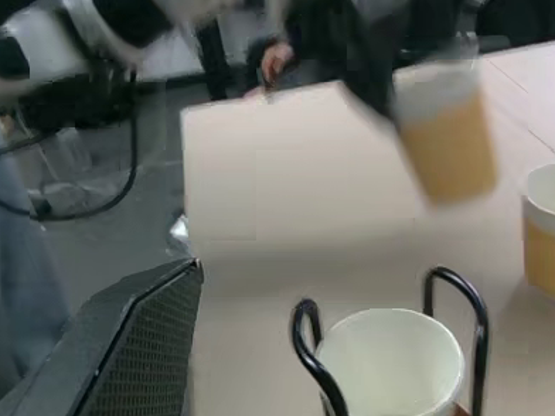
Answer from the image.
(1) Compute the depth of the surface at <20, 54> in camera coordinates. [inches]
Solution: 15.4 inches.
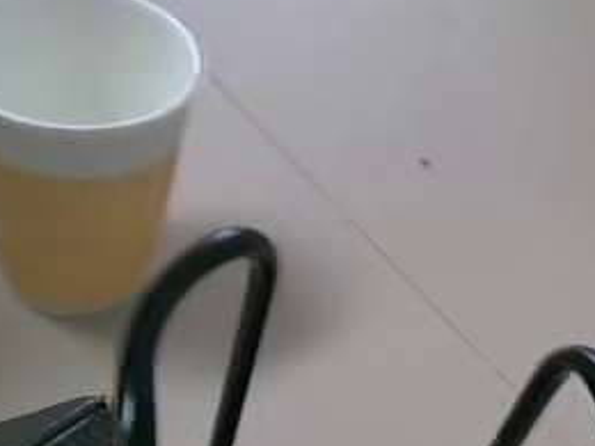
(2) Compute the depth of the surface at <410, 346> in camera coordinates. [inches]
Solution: 13.0 inches.
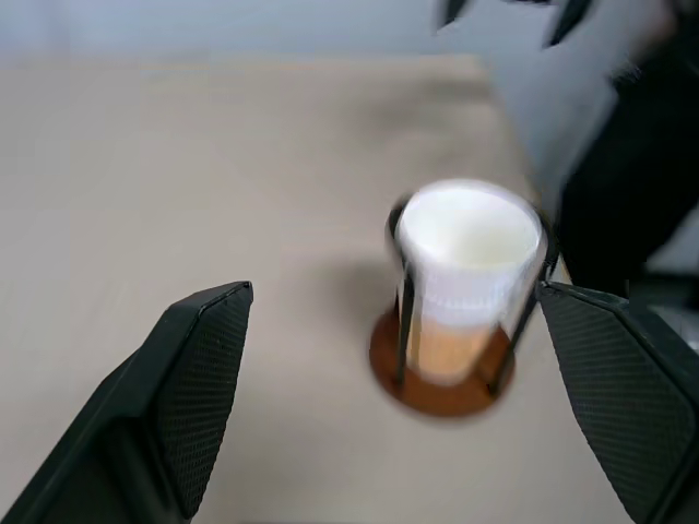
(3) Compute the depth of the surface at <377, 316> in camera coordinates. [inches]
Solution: 13.0 inches.
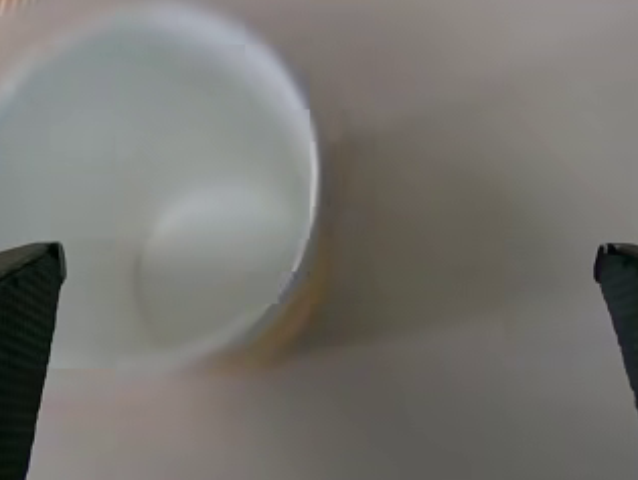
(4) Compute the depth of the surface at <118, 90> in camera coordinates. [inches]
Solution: 6.6 inches.
